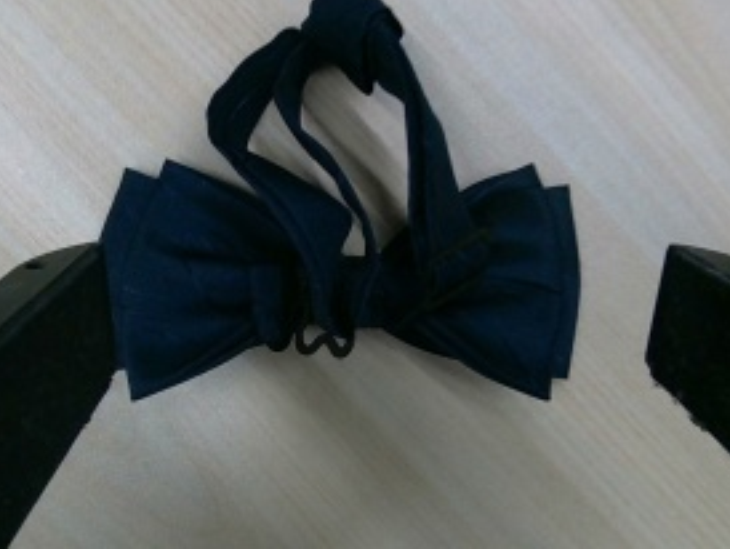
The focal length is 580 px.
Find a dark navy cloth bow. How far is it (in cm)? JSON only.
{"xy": [230, 270], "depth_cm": 13.7}
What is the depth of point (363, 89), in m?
0.143
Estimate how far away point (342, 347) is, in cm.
14.7
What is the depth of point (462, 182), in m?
0.149
